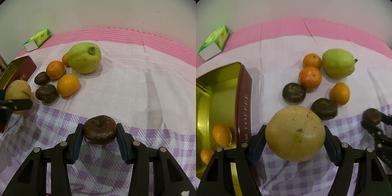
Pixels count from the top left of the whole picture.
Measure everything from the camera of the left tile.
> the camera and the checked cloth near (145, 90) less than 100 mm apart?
No
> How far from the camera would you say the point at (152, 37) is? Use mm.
259
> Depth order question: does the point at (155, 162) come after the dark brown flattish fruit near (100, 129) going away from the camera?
No
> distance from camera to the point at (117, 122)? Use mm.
125
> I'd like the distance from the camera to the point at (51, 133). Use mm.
126
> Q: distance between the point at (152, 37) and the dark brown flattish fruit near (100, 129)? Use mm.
382
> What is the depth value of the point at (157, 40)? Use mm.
248
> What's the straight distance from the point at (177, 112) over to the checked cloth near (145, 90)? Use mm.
73
